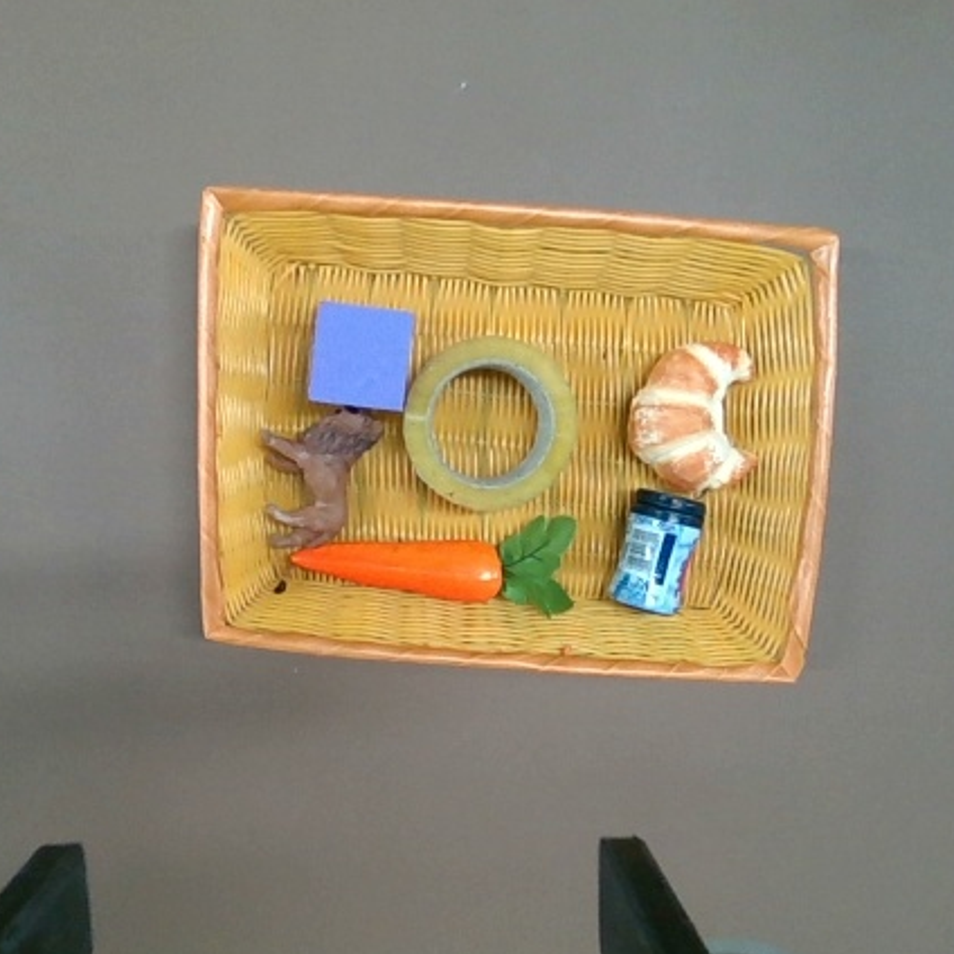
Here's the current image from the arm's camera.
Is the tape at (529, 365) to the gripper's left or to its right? From what I can see, right.
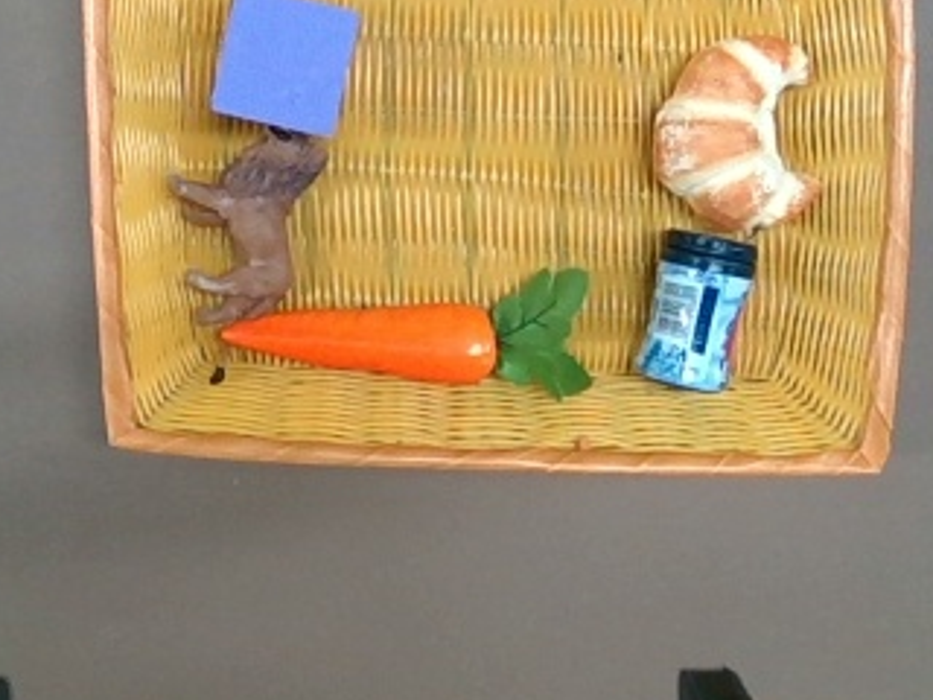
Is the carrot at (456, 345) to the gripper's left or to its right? From what I can see, right.
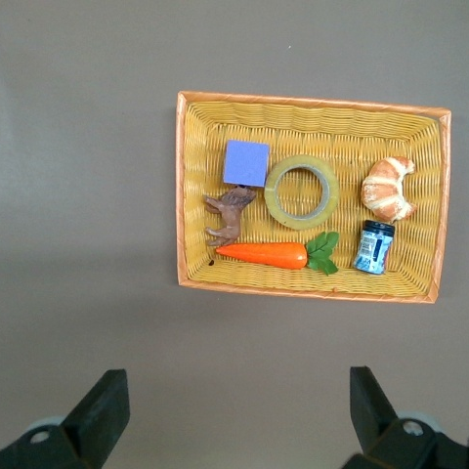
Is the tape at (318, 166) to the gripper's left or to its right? From what I can see, right.
